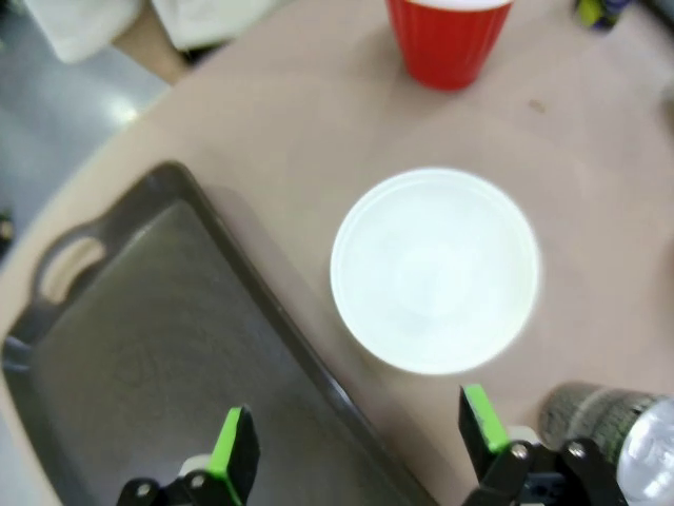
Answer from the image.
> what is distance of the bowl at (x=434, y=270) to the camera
9.2 inches.
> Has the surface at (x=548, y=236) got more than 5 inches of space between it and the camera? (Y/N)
Y.
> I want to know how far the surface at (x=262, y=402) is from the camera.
9.1 inches.
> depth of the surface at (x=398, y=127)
10.4 inches.
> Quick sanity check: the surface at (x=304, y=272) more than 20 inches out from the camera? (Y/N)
N.
